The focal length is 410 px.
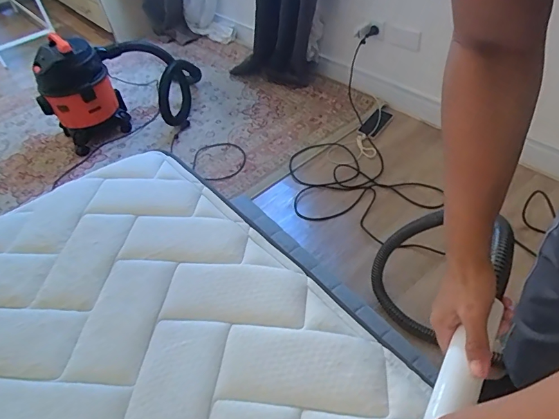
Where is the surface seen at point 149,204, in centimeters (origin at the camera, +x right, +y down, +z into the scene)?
(-24.1, -1.0, 75.5)

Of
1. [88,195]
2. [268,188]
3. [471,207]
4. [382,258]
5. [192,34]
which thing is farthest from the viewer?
[192,34]

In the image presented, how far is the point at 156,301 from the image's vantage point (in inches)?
23.61

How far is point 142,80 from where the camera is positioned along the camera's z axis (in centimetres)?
200.3

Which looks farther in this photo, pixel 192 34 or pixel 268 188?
pixel 192 34

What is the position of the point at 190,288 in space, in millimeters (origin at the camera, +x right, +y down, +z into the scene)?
(-133, 119, 610)

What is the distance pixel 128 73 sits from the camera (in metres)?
2.040

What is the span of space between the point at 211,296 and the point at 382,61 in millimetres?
1204

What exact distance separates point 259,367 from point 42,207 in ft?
1.793

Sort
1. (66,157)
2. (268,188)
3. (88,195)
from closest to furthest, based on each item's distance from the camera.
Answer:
(88,195) < (268,188) < (66,157)

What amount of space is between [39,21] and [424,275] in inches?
95.40

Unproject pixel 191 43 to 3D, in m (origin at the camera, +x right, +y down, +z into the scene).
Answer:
(-0.485, -0.923, 2.254)

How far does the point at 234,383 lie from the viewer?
0.499 meters

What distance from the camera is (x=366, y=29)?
1506mm

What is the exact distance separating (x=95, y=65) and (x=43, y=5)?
1.161 metres

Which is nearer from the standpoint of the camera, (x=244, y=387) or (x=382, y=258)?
(x=244, y=387)

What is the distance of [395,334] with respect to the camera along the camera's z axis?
2.768ft

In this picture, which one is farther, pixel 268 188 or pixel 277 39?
pixel 277 39

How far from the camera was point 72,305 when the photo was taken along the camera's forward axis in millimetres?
608

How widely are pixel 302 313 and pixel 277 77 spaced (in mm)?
1519

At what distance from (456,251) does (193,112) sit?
1.545 meters

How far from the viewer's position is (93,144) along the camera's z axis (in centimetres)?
160.8

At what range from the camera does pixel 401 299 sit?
3.514 feet
